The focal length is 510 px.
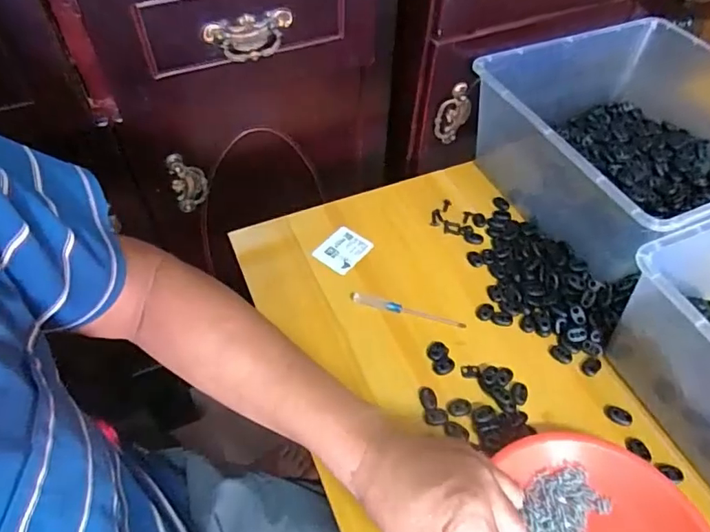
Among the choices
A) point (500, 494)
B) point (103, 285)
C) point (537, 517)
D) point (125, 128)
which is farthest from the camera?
point (125, 128)

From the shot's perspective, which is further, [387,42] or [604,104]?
[604,104]

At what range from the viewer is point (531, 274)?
56.4 cm

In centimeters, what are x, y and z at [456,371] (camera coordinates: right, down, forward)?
(10.0, 10.4, 50.9)

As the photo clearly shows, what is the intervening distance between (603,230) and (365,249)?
0.845ft

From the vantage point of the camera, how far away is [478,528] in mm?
336

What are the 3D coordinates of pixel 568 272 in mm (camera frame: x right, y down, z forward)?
(227, 6, 548)

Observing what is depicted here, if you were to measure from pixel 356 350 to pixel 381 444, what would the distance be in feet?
0.562

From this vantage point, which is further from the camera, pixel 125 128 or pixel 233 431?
pixel 233 431

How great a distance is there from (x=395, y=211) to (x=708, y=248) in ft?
1.061

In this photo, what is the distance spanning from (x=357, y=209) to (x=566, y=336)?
28.2 cm

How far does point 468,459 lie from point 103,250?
291mm

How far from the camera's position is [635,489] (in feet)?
1.407

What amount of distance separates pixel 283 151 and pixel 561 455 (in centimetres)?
45.0

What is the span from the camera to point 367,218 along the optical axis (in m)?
0.636

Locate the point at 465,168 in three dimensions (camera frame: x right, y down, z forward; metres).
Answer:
(0.150, -0.133, 0.691)

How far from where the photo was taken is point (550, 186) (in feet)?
2.031

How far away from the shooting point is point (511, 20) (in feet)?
1.935

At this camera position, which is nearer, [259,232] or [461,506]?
[461,506]

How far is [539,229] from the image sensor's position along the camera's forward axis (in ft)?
1.993

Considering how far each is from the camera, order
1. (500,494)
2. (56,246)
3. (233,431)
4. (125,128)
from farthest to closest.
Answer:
(233,431)
(125,128)
(500,494)
(56,246)

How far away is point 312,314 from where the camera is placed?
783mm

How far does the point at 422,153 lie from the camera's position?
27.47 inches
